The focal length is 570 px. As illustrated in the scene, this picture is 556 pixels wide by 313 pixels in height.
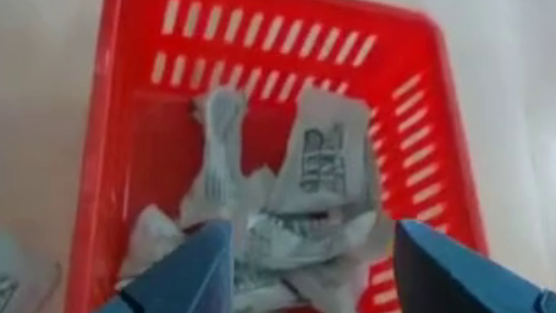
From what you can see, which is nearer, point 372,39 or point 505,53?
point 372,39

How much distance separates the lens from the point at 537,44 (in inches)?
11.97

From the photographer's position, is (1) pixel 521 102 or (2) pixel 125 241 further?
(1) pixel 521 102

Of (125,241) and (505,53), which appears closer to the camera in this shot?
(125,241)

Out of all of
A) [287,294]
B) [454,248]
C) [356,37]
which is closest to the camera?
[454,248]

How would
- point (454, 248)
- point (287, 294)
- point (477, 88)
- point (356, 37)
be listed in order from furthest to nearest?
point (477, 88) → point (356, 37) → point (287, 294) → point (454, 248)

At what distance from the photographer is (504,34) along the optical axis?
0.299 m

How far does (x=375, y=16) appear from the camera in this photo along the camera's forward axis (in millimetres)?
194

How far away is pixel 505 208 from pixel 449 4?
0.366ft

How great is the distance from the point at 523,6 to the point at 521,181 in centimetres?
11.4

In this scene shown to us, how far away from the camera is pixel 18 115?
19.4 cm

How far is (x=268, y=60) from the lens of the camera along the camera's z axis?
0.205 metres

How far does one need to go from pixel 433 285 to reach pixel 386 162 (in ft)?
0.394

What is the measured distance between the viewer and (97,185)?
5.34 inches

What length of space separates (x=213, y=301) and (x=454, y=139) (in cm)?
12.3

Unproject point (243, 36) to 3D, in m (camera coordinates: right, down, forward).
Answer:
(-0.012, -0.041, 0.196)

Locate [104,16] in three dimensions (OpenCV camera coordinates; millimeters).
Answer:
(-47, -38, 156)

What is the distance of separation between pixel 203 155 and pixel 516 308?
14.6 cm

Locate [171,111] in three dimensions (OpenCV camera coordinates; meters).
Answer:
(-0.039, -0.016, 0.211)

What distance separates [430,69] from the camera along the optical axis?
7.77 inches

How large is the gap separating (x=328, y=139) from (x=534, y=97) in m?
0.136

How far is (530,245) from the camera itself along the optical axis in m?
0.243

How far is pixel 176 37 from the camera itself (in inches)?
7.59
